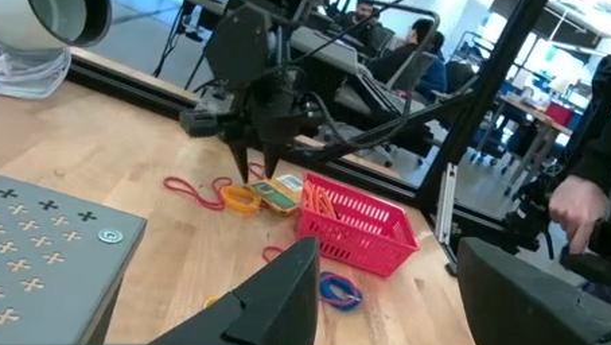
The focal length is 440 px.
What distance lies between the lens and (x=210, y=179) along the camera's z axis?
1.944 ft

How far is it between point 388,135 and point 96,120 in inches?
17.31

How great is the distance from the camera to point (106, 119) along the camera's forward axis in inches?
24.98

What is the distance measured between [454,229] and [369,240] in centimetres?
37.3

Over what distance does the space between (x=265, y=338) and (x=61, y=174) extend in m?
0.481

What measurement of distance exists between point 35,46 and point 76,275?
1.648ft

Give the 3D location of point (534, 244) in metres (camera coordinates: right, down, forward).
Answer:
(0.472, 0.148, 0.849)

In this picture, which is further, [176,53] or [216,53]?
[176,53]

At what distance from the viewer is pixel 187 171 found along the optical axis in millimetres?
587

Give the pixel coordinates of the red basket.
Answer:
(354,221)

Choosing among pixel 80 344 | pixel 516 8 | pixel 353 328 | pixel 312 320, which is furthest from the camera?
pixel 516 8

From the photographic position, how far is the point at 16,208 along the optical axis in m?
0.195

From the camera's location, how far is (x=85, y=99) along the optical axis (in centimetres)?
66.6

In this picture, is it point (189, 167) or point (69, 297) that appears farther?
point (189, 167)

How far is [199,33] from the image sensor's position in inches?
45.69

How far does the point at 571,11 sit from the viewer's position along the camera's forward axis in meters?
3.839

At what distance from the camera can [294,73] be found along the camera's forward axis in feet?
1.639

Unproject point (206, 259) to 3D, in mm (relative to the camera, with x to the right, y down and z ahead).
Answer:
(-96, 85, 439)
